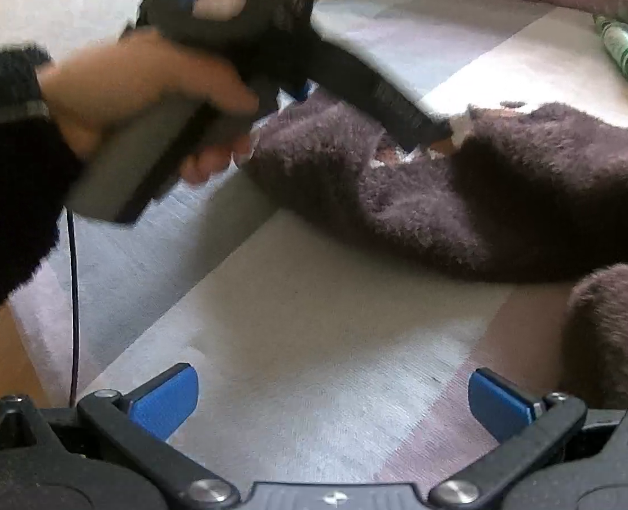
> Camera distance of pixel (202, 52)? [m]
0.162 m.
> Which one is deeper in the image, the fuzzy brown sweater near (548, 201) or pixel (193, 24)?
The fuzzy brown sweater near (548, 201) sits farther back.
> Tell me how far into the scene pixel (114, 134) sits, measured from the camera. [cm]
17.8 cm, roughly.
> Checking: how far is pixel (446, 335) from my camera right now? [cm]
About 21.8 cm.
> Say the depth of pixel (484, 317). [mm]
It's roughly 220 mm from the lens.
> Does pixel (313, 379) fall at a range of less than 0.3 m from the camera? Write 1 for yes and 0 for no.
1
